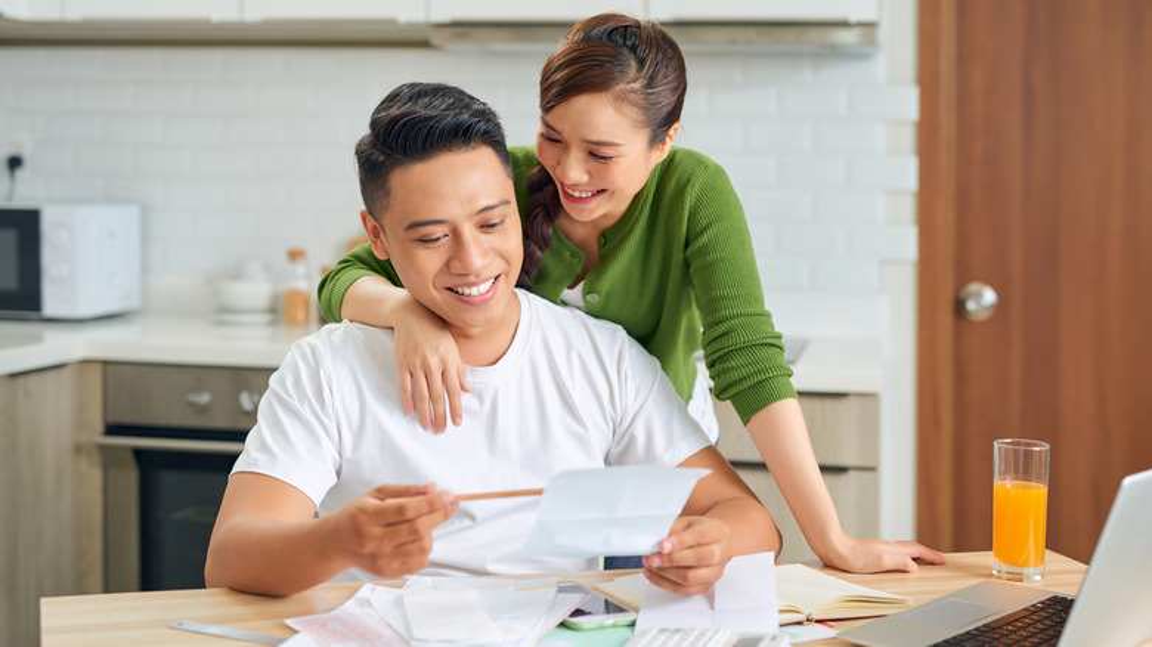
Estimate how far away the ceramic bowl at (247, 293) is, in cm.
309.8
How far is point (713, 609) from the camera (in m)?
1.19
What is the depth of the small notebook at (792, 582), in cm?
122.6
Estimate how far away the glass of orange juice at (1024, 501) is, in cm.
132.4
